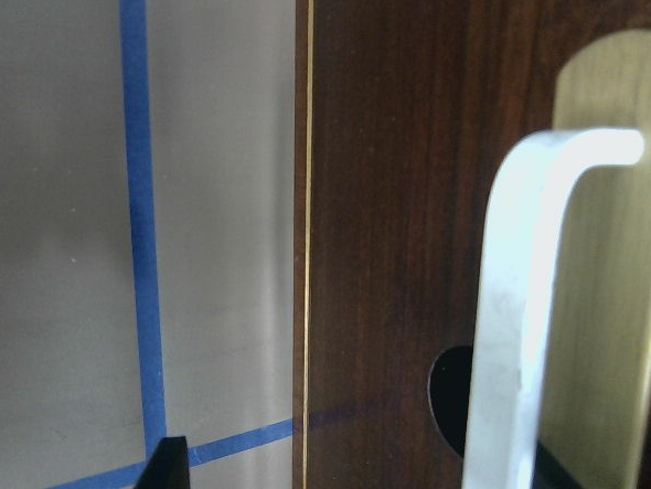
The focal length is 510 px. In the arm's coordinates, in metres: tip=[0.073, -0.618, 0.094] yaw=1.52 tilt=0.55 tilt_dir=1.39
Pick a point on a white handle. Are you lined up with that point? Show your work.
White handle: at (539, 173)
Spot straight below the gripper: (220, 352)
Error right in the image ~ 0.005 m
Error up in the image ~ 0.083 m
Image right, in the arm's axes = (cos(yaw), sin(yaw)) = (cos(1.52), sin(1.52)) = (0.051, 0.999)
Image up, in the arm's axes = (-sin(yaw), cos(yaw)) = (-0.999, 0.051)
Move = error right * image right + error up * image up = 0.005 * (0.051, 0.999) + 0.083 * (-0.999, 0.051) = (-0.083, 0.009) m
New position = tip + move = (0.073, -0.618) + (-0.083, 0.009) = (-0.010, -0.609) m
Distance to move = sqrt((-0.083)**2 + 0.009**2) = 0.083 m
Lined up (within 0.02 m)? 0.083 >= 0.02, so no
